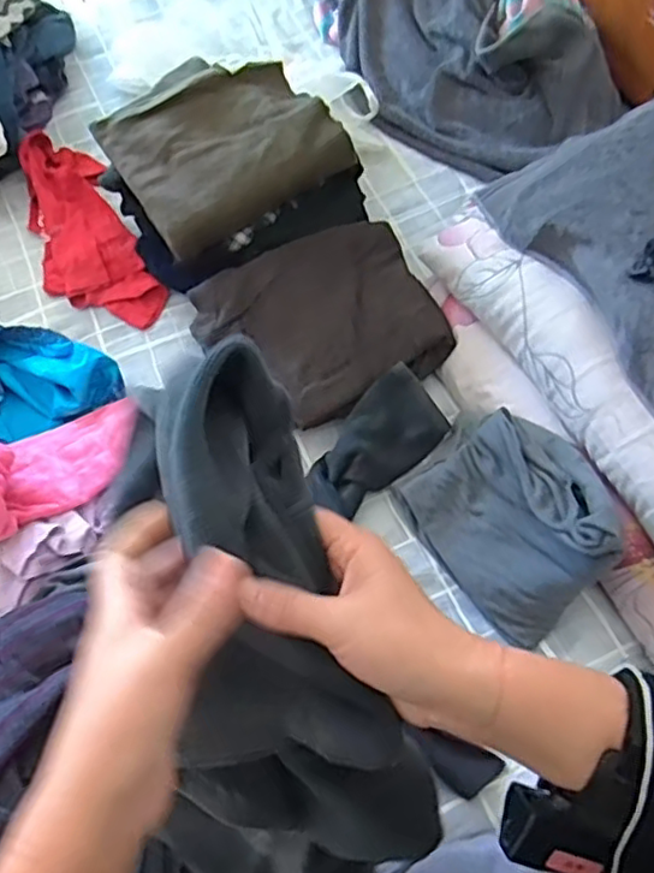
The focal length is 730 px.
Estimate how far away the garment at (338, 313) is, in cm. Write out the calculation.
Edges: (198, 343), (402, 248)
True size ≈ 32.9 cm
Size in the image = sqrt((402 - 198)^2 + (343 - 248)^2) = 225 px
Distance = focal length * true size / size in the image = 730 * 32.9 / 225 = 106.7 cm
